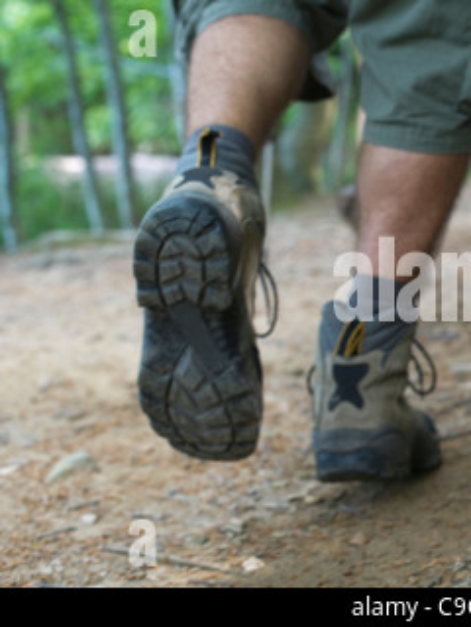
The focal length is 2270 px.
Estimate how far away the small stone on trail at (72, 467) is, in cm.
258.1
